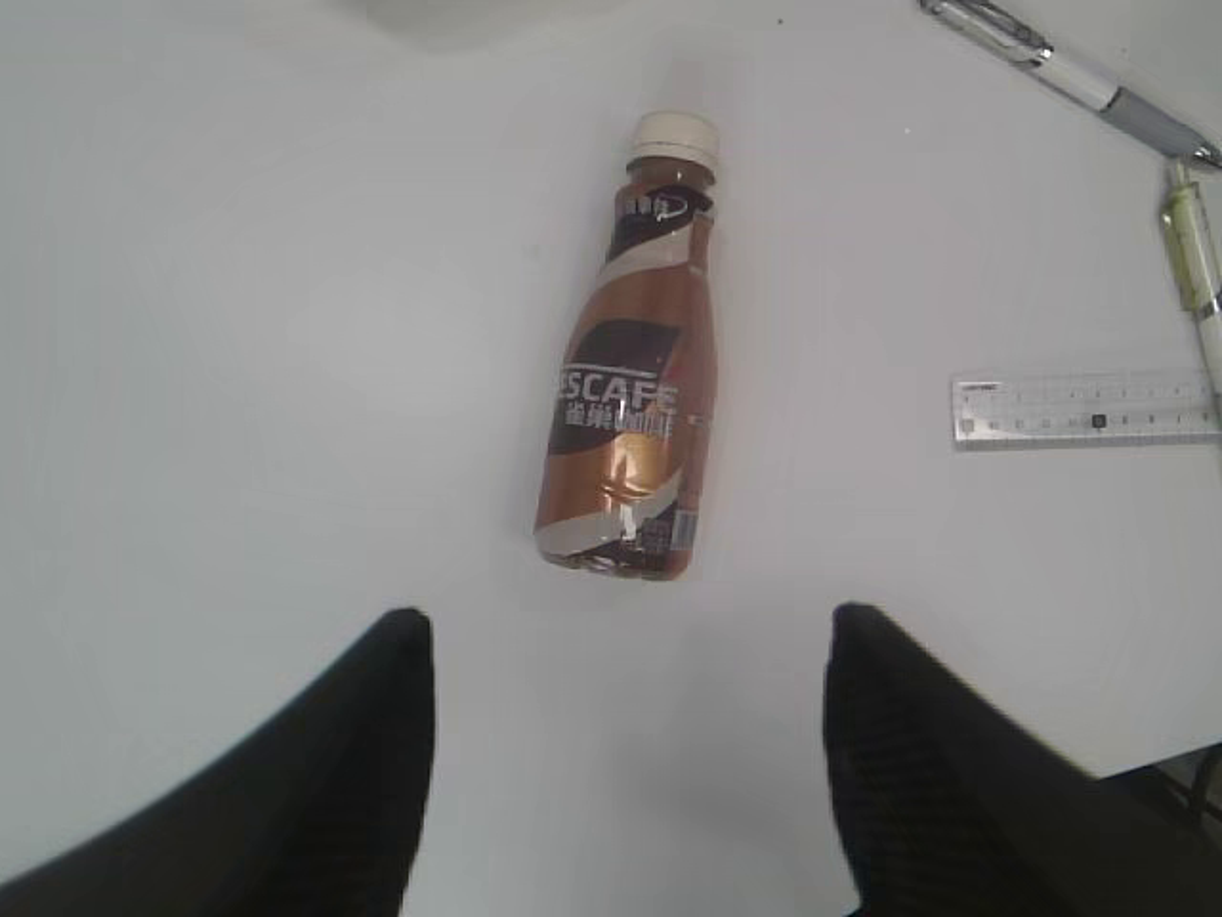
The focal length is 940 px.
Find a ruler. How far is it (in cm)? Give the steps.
Location: (1159, 405)
Edge pixels: (1085, 374), (1086, 446)
Size in pixels = √((1086 - 1085)² + (446 - 374)²) = 72 px
True size ≈ 2.9 cm
Distance from the camera = focal length · true size / size in pixels = 940 · 2.9 / 72 = 37.9 cm
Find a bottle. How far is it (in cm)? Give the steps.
Location: (638, 373)
Edge pixels: (608, 572), (682, 113)
Size in pixels = √((682 - 608)² + (572 - 113)²) = 465 px
True size ≈ 16.1 cm
Distance from the camera = focal length · true size / size in pixels = 940 · 16.1 / 465 = 32.5 cm
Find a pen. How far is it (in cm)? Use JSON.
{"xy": [1180, 142], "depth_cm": 37.0}
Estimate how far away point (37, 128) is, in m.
0.36
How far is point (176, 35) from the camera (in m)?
0.37
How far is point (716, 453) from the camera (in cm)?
37.0
